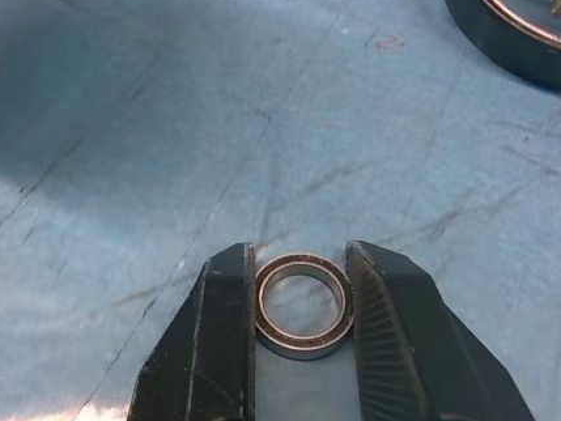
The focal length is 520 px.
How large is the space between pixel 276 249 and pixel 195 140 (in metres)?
0.036

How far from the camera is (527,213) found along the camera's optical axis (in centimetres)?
12.9

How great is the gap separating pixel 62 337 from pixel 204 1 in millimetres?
114

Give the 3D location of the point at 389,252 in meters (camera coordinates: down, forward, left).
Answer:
(0.008, 0.098, -0.020)

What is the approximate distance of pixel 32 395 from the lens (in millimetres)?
90

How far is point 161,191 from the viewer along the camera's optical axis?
11.8cm

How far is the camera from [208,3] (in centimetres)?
16.1

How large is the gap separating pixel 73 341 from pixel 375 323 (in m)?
0.057

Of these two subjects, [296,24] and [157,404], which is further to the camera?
[296,24]

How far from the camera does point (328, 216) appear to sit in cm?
12.1

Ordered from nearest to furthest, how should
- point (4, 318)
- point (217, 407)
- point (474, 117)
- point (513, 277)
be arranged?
1. point (217, 407)
2. point (4, 318)
3. point (513, 277)
4. point (474, 117)

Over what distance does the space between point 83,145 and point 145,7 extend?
59 mm

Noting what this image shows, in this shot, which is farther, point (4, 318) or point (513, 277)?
point (513, 277)

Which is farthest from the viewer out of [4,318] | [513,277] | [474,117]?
[474,117]

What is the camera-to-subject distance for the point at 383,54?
157mm

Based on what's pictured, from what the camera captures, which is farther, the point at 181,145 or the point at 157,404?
the point at 181,145

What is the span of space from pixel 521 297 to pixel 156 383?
0.085m

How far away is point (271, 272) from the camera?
0.108 m

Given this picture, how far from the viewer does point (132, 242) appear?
0.361 feet

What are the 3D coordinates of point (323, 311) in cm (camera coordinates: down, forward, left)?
(2.1, 10.7, -0.9)

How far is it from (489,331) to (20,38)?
14.4 centimetres

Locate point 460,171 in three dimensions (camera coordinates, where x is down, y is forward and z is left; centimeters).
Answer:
(-1.0, 13.4, -4.6)

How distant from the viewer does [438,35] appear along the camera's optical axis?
0.546ft
